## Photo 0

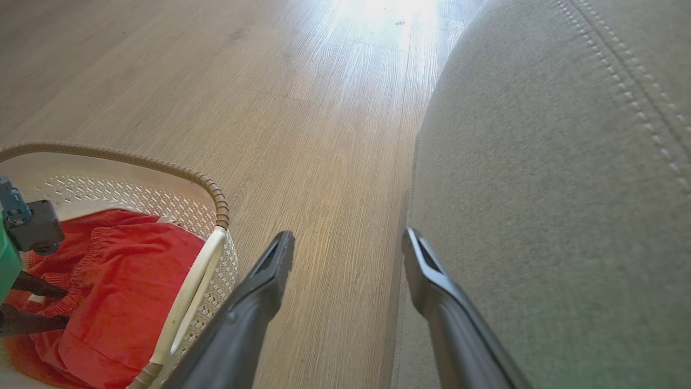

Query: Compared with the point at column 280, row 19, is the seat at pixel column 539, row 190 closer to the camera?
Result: yes
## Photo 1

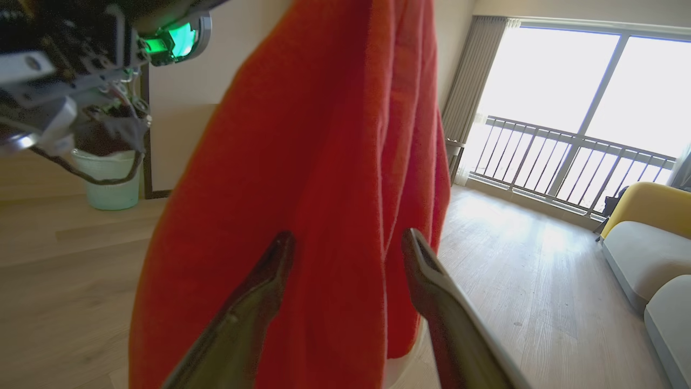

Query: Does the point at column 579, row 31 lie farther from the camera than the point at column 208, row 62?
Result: yes
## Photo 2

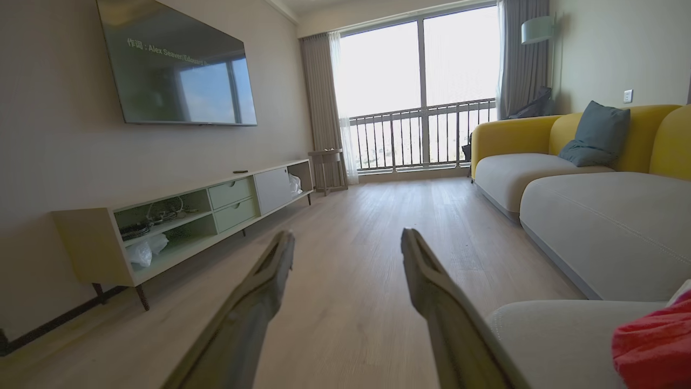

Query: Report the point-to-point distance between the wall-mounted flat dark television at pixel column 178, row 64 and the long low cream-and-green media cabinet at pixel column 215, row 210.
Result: About 93.8cm apart.
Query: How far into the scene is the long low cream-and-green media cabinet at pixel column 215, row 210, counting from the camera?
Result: That's 155.5cm.
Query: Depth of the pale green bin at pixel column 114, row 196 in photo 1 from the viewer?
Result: I'd estimate 109.7cm.
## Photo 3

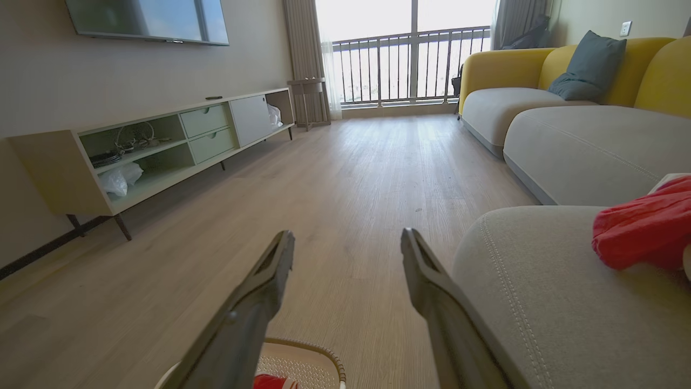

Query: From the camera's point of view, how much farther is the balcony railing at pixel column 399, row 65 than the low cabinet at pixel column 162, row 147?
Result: By about 197.0cm.
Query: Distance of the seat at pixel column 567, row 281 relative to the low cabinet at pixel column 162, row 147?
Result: The distance is about 155.2cm.
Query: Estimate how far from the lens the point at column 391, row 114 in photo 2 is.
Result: Its depth is about 348.8cm.
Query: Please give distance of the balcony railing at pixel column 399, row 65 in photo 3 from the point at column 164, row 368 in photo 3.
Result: 348.0cm or so.
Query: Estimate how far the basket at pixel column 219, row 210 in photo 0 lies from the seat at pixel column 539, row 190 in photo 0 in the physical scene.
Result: The distance is about 24.4cm.
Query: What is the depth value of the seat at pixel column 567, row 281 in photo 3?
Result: It's roughly 29.9cm from the lens.
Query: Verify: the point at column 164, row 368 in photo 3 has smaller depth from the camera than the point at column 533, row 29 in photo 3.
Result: yes
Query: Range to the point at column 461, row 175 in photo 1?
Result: The depth is 332.9cm.
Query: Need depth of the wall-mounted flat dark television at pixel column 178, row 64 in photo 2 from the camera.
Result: I'd say 161.7cm.
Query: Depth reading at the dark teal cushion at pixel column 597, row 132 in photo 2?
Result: That's 139.8cm.
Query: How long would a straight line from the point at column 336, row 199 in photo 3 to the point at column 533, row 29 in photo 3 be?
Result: Looks like 270.2cm.
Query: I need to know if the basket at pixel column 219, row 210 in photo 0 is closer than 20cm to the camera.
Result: no
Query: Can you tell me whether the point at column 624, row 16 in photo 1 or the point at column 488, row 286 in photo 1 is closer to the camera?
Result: The point at column 488, row 286 in photo 1 sits closer.
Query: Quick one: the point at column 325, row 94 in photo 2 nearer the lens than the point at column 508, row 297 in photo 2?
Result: no
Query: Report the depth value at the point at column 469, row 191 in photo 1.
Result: Approximately 305.7cm.
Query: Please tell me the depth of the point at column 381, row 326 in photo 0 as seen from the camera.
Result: Close to 35.8cm.
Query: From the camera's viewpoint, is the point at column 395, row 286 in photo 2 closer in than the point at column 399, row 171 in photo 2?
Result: yes
